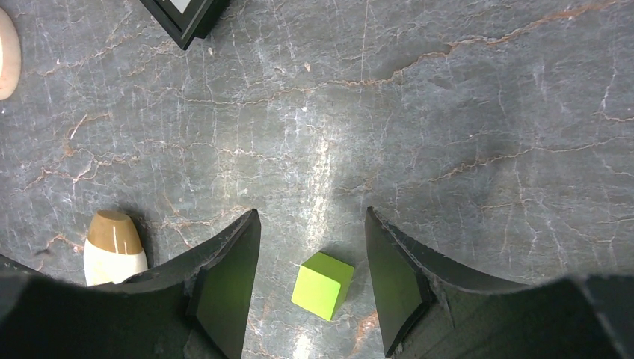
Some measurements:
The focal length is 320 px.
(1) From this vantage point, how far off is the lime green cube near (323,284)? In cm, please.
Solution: About 17.4cm.
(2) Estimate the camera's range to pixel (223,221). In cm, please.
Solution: About 22.6cm.
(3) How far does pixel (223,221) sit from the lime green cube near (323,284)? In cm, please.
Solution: About 9.1cm.
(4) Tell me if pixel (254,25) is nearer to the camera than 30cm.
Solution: Yes.
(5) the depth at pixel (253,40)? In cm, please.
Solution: About 20.0cm.
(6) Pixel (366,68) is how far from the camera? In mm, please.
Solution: About 175mm.
